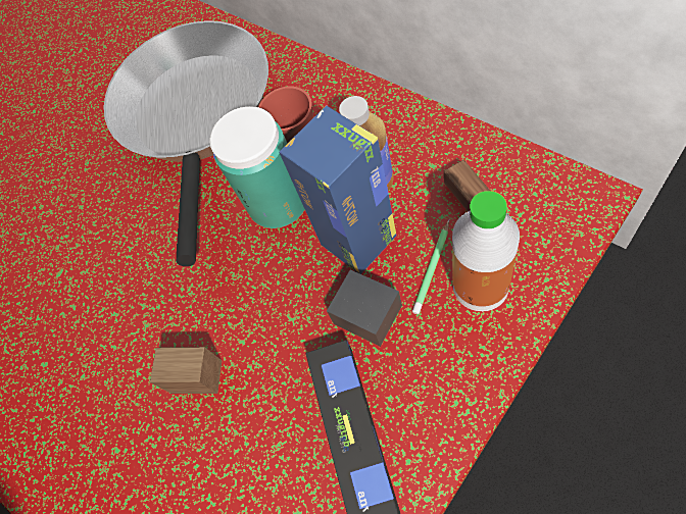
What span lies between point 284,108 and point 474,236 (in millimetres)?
340

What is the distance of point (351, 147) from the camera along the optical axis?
52.5 cm

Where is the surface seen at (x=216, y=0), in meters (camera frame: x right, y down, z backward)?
(-0.323, -0.658, -1.494)

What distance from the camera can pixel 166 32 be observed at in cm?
85.6

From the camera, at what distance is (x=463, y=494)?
113.5cm

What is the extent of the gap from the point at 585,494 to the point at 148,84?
41.07 inches

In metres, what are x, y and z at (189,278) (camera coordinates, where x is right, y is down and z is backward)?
(-0.190, 0.027, -0.720)

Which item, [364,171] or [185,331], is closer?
[364,171]

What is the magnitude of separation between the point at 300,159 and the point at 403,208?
0.215 meters

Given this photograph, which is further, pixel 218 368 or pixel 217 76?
pixel 217 76

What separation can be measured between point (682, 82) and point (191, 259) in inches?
29.15

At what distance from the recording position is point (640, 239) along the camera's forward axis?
129.5 centimetres

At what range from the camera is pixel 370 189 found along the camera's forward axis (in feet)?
1.883

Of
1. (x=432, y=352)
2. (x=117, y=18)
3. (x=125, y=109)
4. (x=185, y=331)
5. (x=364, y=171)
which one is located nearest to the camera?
(x=364, y=171)

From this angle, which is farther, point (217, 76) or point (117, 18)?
point (117, 18)

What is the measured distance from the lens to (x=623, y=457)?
111.7cm

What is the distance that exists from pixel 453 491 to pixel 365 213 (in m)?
0.283

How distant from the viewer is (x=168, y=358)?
618 millimetres

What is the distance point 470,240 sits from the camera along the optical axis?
524mm

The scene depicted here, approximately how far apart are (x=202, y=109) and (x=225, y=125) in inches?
9.09

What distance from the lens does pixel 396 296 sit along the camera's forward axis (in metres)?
0.619

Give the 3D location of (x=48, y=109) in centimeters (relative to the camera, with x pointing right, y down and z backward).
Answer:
(-45.5, -22.8, -89.4)

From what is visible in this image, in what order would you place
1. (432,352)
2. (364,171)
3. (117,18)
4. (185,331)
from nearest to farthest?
(364,171), (432,352), (185,331), (117,18)
